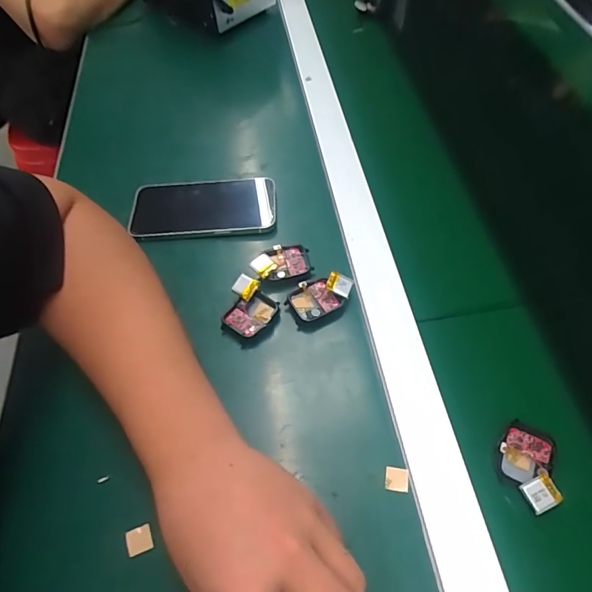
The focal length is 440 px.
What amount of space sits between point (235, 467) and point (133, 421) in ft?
0.24

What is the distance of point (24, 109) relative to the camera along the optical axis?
0.99m

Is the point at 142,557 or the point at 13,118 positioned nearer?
the point at 142,557

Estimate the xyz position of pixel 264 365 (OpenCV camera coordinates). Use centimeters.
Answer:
(-2.6, 5.7, 36.0)

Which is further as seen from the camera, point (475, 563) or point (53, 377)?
point (53, 377)

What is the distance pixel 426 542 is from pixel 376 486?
0.148ft

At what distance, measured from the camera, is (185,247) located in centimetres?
43.4

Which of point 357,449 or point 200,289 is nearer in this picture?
point 357,449

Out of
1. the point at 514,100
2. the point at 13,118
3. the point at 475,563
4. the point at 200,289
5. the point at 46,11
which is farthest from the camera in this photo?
the point at 514,100

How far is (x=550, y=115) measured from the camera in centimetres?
127.0

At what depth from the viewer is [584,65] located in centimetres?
111.3

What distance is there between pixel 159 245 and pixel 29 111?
0.81 m

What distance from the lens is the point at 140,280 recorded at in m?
0.34

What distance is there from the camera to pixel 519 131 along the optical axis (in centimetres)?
129.7

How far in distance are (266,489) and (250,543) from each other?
0.03m

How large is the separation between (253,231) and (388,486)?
0.848 feet

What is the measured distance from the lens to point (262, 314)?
373mm

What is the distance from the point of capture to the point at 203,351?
36.7 centimetres

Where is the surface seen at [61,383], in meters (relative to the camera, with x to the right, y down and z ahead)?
(-0.176, 0.066, 0.331)

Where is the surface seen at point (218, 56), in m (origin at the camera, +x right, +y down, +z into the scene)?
(-0.126, -0.389, 0.716)

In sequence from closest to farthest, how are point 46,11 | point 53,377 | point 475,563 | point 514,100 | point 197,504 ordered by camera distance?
point 197,504 < point 475,563 < point 53,377 < point 46,11 < point 514,100

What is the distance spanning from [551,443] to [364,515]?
0.476 ft

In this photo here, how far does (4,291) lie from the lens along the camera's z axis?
0.33 m
